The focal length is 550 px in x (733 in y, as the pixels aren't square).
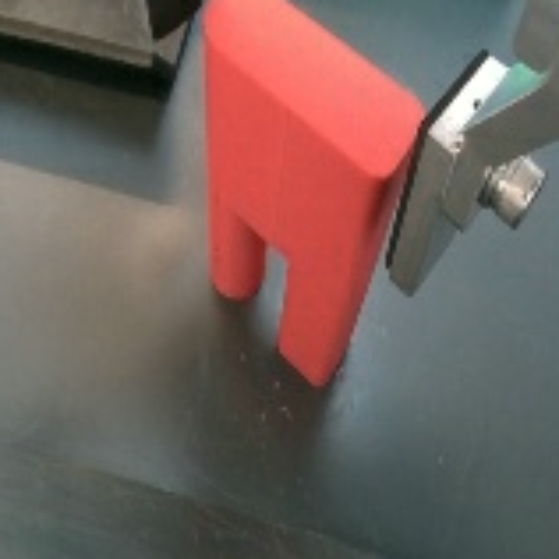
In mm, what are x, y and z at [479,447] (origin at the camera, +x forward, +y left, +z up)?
(214, -75, -47)

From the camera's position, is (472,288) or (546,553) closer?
(546,553)

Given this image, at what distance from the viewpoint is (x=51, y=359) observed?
211 mm

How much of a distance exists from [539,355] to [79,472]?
0.180 metres

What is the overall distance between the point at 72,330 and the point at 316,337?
0.320ft

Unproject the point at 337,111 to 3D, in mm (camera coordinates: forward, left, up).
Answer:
(135, -14, 31)

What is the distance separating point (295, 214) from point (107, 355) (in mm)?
97

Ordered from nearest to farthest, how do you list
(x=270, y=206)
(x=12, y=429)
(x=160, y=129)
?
(x=270, y=206) → (x=12, y=429) → (x=160, y=129)

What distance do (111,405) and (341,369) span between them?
0.290 ft

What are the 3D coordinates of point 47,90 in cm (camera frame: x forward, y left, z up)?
(26.0, 11.3, 6.9)

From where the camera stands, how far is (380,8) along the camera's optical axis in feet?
0.991

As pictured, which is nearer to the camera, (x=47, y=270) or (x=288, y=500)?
(x=288, y=500)

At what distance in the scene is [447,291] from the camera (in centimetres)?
23.8

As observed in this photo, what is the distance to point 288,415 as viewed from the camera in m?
0.212

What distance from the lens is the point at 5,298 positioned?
0.716ft

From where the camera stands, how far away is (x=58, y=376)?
8.22 inches

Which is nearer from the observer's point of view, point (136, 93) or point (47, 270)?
point (47, 270)

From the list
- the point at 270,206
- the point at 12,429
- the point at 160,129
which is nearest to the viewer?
the point at 270,206

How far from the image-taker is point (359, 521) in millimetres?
200

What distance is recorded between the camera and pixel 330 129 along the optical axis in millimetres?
133

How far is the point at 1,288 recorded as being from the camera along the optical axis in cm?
22.0

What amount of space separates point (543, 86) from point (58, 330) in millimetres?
185
